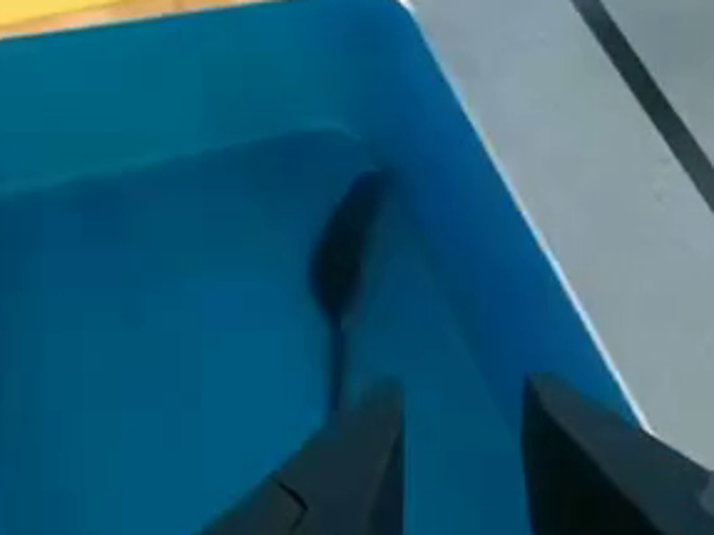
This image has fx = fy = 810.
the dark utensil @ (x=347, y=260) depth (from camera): 31.1 centimetres
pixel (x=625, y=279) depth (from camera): 139.2 centimetres
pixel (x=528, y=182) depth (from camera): 145.3 centimetres
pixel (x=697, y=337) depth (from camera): 136.3 centimetres
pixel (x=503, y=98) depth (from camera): 154.3 centimetres
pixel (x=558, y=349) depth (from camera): 26.3 centimetres
